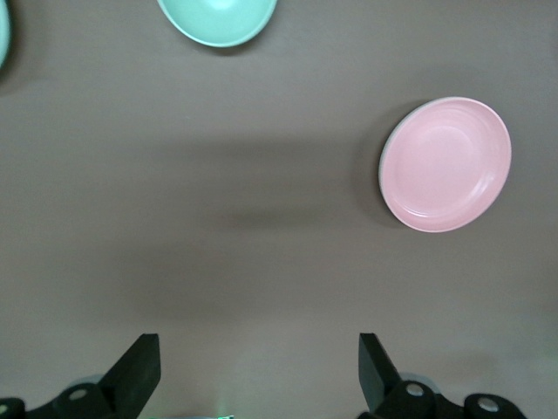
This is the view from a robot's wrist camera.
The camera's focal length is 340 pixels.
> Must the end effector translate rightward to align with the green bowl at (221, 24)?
No.
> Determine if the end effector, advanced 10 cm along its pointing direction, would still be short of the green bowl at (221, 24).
Yes.
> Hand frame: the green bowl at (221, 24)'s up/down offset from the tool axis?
Approximately 27.0 cm up.
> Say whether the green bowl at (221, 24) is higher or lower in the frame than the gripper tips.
The green bowl at (221, 24) is higher in the frame.
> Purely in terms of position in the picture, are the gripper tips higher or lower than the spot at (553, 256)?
The gripper tips are lower in the picture.
